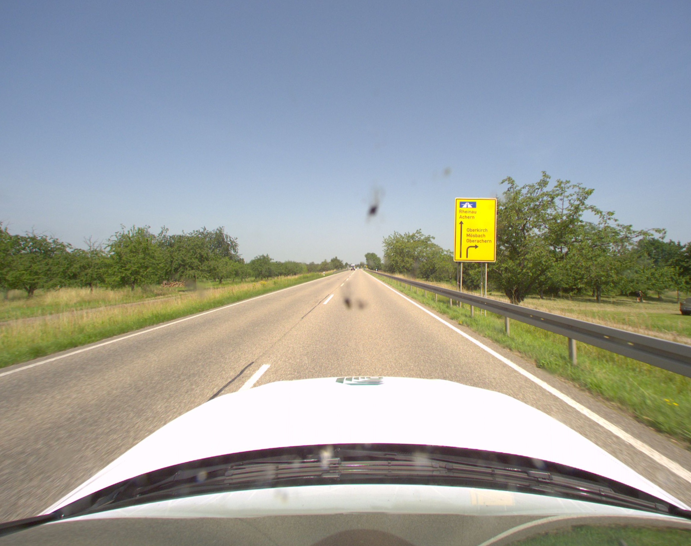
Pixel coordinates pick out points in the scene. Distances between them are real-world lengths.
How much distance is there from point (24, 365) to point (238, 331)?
3.46 metres

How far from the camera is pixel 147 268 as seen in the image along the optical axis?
100 ft

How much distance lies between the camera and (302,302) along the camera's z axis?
531 inches

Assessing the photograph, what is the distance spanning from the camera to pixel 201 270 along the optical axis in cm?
3979

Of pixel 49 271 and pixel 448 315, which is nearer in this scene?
pixel 448 315

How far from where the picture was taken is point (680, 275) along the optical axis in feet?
112

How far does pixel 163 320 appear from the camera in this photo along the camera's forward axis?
871 centimetres

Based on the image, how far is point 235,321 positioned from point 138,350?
3100mm

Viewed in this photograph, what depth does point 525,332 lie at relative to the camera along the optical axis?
7.69 m

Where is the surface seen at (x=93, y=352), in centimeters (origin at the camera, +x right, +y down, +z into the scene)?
(-472, 147, 568)

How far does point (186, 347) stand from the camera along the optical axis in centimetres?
584

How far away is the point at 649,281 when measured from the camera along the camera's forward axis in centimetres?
3040

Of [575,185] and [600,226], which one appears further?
[575,185]

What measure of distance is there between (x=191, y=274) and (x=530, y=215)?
121 ft

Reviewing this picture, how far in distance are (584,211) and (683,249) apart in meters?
40.1

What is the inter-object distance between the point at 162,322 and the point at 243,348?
437cm

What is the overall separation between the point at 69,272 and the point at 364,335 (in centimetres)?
4356

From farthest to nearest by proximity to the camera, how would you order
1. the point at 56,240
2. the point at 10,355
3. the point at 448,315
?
the point at 56,240 → the point at 448,315 → the point at 10,355

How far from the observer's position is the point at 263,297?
15.5m

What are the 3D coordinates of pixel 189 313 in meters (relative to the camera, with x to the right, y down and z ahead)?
(-5.25, 1.36, 10.05)

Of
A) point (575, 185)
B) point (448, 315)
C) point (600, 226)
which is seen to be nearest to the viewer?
point (448, 315)

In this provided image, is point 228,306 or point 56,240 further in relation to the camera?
point 56,240

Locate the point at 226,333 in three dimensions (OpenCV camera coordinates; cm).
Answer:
(-283, 143, 706)
